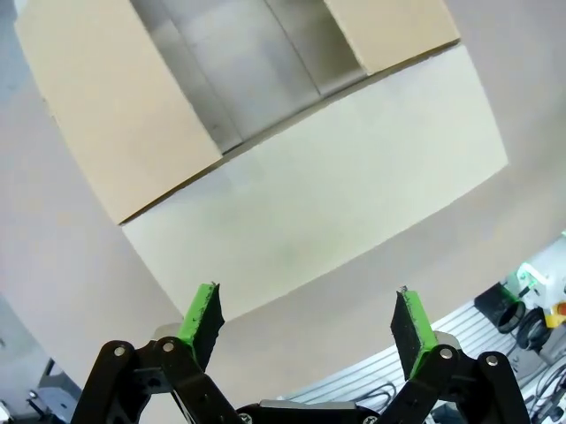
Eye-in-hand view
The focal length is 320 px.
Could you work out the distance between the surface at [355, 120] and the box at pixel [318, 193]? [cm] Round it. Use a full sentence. Measured point to point, the surface at [355, 120] and the box at pixel [318, 193] are 7 cm apart.
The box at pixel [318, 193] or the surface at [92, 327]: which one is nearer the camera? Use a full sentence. Between the box at pixel [318, 193] and the surface at [92, 327], the one that comes first in depth is the box at pixel [318, 193].
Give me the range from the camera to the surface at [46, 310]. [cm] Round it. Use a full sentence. The range from the camera to the surface at [46, 310] is 40 cm.
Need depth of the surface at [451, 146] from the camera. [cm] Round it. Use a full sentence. The range from the camera to the surface at [451, 146] is 25 cm.
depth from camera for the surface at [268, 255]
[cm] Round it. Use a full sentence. The distance between the camera and the surface at [268, 255] comes out to 28 cm.
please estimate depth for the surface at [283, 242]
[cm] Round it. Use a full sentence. Seen from the camera, the surface at [283, 242] lies at a depth of 27 cm.
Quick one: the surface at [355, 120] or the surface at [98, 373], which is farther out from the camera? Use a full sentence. Of the surface at [98, 373] and the surface at [355, 120], the more distant from the viewpoint is the surface at [355, 120].
